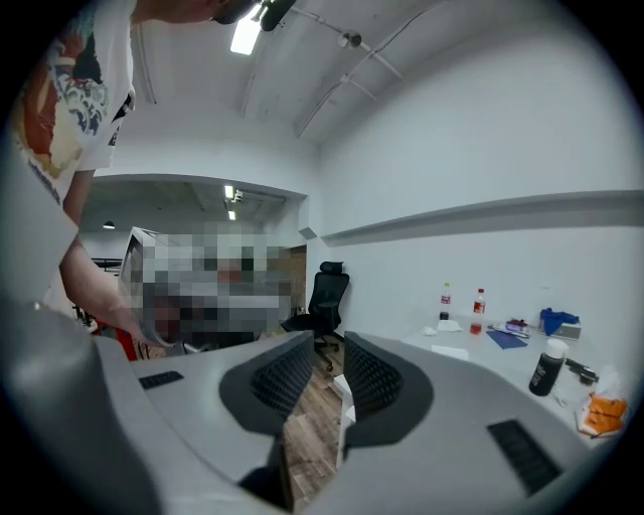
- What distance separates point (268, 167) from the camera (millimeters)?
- around 1939 mm
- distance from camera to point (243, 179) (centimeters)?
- around 177.7 cm
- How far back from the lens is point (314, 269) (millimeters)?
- around 2403 mm
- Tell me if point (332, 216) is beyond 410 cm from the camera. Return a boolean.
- false
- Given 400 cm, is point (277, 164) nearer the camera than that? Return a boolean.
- true
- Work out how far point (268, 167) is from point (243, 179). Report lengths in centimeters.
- around 41.2 cm
